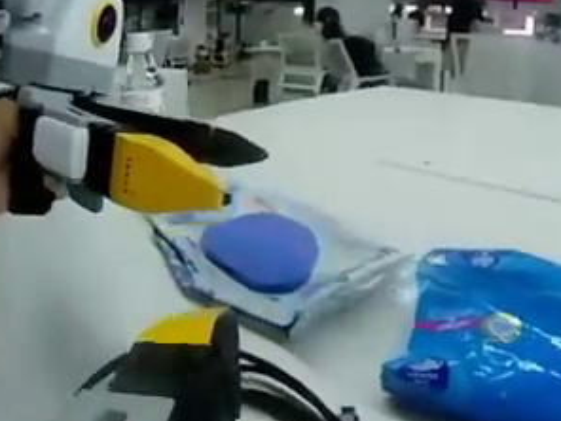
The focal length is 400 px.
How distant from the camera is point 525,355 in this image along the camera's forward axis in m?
0.143

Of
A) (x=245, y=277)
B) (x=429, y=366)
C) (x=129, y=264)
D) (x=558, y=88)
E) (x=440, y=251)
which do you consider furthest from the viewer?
(x=558, y=88)

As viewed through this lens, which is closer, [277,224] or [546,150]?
[277,224]

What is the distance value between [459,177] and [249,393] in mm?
369

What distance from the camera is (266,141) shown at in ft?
2.150

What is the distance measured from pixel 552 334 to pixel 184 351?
0.148 m

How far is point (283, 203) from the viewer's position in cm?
38.3

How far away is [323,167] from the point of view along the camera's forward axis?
1.702 feet

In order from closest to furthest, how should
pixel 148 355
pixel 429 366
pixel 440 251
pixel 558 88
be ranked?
1. pixel 148 355
2. pixel 429 366
3. pixel 440 251
4. pixel 558 88

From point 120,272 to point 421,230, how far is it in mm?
269

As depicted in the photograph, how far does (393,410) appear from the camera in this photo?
0.180 meters

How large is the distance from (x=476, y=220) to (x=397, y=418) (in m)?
0.234

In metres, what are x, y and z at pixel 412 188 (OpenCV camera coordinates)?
(0.147, -0.024, 0.430)

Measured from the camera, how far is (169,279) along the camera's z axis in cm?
31.2

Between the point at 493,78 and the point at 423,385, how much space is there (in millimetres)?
1262

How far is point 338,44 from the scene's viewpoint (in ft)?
9.430

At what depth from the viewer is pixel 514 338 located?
0.492ft

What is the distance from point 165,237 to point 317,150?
313mm

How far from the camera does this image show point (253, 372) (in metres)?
0.209

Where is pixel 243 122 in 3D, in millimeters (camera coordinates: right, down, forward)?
(-79, -170, 794)

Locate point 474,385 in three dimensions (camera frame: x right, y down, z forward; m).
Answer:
(0.075, 0.080, 0.148)

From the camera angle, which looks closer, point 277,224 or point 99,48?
point 99,48

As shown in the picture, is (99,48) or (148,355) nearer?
(148,355)
